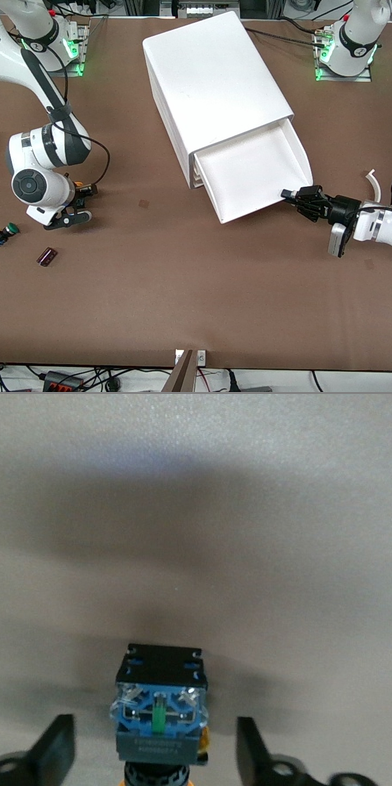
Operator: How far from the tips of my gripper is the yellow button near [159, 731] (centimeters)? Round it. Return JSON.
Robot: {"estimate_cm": 4}
